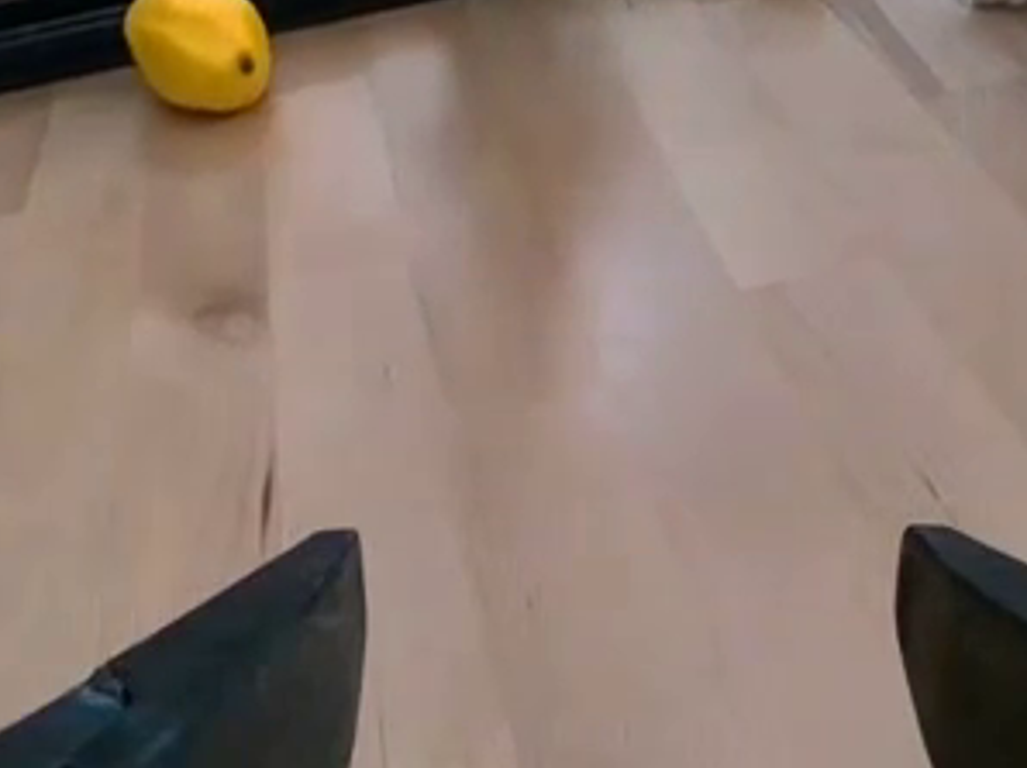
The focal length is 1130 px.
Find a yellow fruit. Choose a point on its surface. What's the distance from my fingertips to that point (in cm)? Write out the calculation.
Where the fingertips would meet: at (625, 592), depth ≈ 10.9 cm
Yellow fruit: at (198, 39), depth ≈ 43.5 cm
Forward = object depth − fingertip depth = 43.5 − 10.9 = 32.6 cm
Right of the fingertips ≈ -13.4 cm
Down from the fingertips ≈ -15.9 cm
Total distance = √(forward² + right² + down²) = √(32.6² + (-13.4)² + (-15.9)²) = 38.7 cm
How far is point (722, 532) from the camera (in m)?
0.270
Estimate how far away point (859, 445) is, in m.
0.283
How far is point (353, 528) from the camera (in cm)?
28.6
